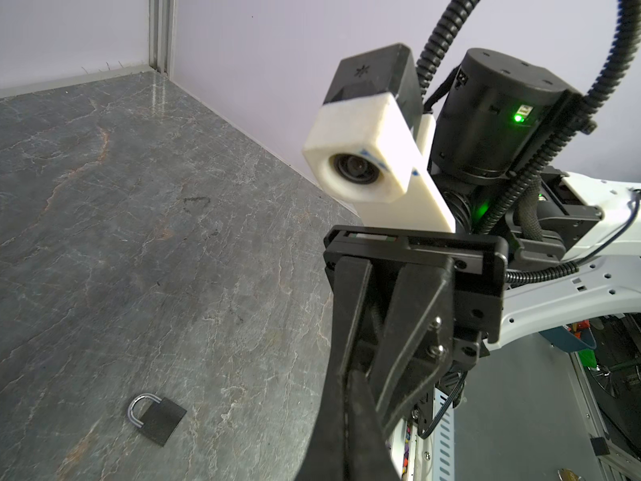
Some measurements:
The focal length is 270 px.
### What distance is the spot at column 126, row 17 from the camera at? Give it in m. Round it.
The spot at column 126, row 17 sits about 0.56 m away.

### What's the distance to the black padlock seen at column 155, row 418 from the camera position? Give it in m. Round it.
Around 0.29 m.

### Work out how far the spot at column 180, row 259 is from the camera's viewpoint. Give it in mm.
It's roughly 403 mm from the lens.

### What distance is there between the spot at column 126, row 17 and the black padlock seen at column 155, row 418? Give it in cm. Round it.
I get 67 cm.

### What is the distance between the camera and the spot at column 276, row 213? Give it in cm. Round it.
Somewhere near 54 cm.

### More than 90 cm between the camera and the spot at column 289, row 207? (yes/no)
No.

